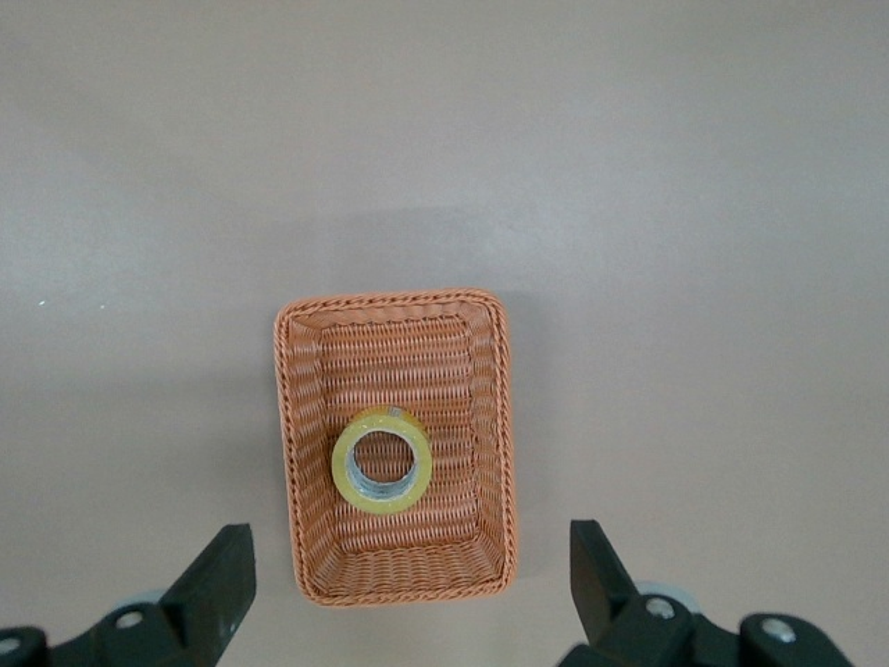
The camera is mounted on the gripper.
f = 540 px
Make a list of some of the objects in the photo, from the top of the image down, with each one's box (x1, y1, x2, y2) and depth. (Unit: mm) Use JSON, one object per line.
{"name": "brown wicker basket", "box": [275, 289, 517, 606], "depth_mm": 621}
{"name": "yellow tape roll", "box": [332, 406, 432, 514], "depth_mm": 597}

